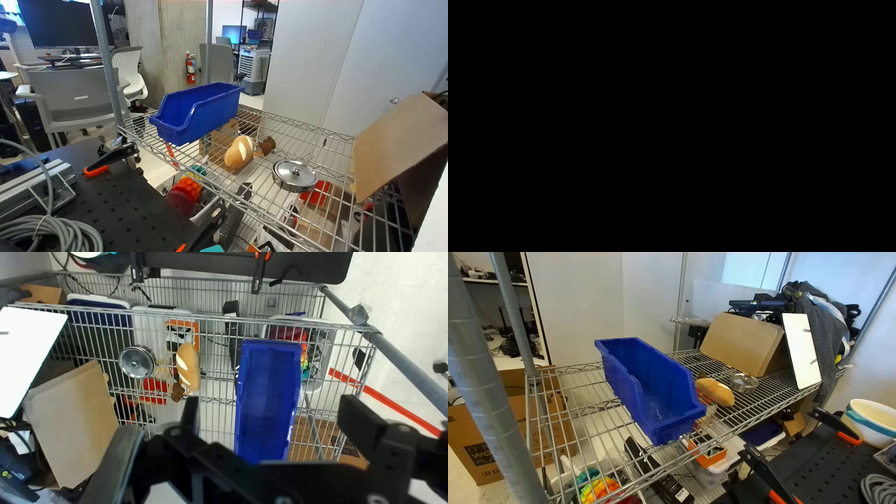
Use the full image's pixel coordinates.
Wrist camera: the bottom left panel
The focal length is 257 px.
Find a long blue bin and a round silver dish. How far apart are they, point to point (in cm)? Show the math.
Long blue bin: at (270, 398), depth ≈ 71.1 cm
Round silver dish: at (137, 361), depth ≈ 70.9 cm
Offset in the image plane ≈ 38.2 cm
Depth offset = 71.1 - 70.9 = 0.2 cm
Distance = √(offset in the image plane² + depth offset²) = √(38.2² + 0.2²) = 38.2 cm
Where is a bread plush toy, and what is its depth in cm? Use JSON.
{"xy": [188, 365], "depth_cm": 65.2}
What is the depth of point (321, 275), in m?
0.536
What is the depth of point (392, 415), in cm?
149.4
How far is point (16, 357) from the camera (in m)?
0.641
